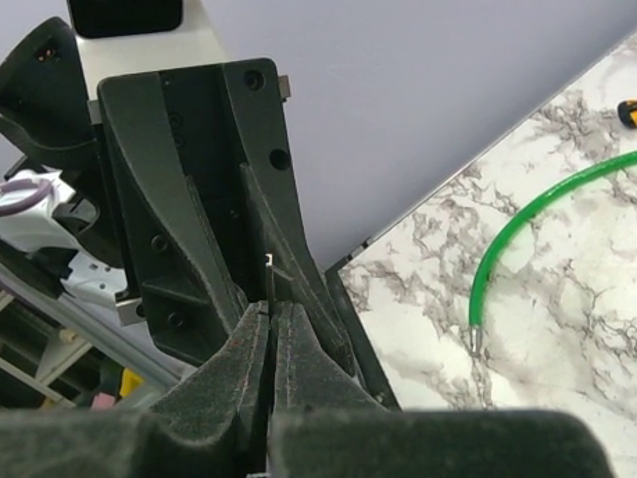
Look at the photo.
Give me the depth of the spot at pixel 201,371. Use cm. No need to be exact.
The camera is 10 centimetres from the spot at pixel 201,371.
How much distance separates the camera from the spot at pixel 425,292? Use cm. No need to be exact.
About 64 centimetres from the camera.
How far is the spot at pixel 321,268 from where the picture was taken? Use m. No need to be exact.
Somewhere near 0.84 metres.
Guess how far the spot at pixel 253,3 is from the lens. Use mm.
Estimated at 655 millimetres.
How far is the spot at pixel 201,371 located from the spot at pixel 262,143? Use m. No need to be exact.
Close to 0.11 metres.
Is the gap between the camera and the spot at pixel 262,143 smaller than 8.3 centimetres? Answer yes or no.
No.
